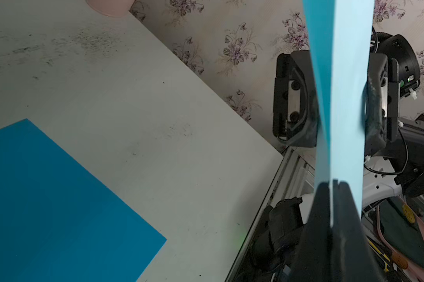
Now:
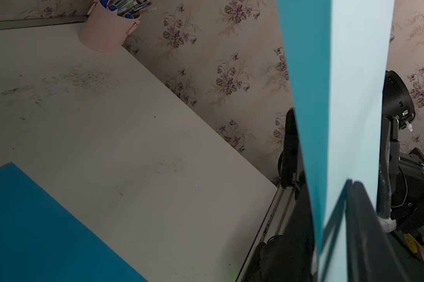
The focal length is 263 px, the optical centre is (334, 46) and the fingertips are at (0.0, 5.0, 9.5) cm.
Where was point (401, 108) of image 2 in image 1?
[406, 73]
